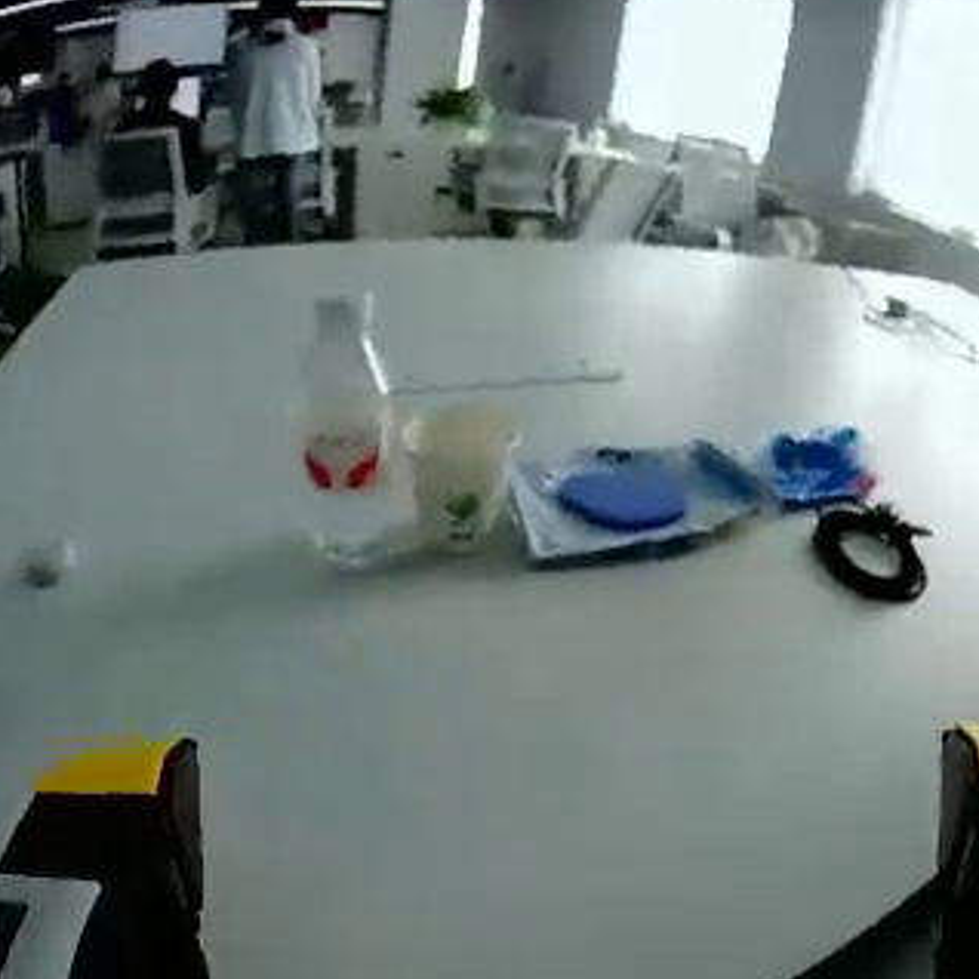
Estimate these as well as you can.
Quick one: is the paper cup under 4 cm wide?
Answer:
nope
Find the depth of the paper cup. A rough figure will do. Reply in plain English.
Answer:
It's about 44 cm away.
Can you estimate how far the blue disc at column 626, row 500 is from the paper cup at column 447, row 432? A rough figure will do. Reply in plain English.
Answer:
They're about 15 cm apart.
